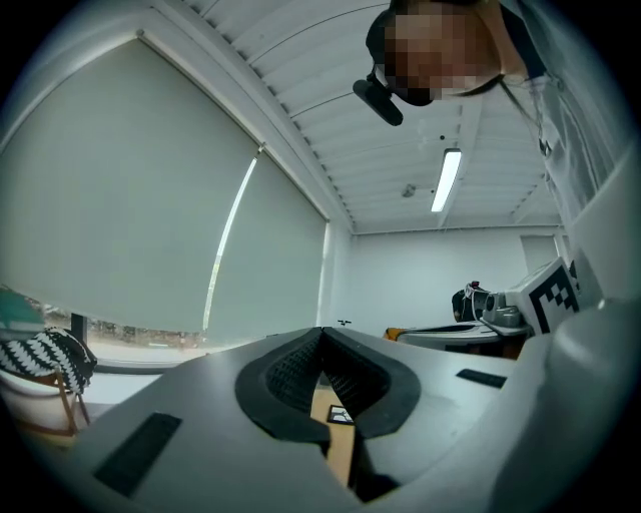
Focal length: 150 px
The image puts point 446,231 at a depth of 2.9 m.
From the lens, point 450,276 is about 2.6 m away.
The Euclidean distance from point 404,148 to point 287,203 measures 1.7 m.
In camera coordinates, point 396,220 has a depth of 3.3 m.
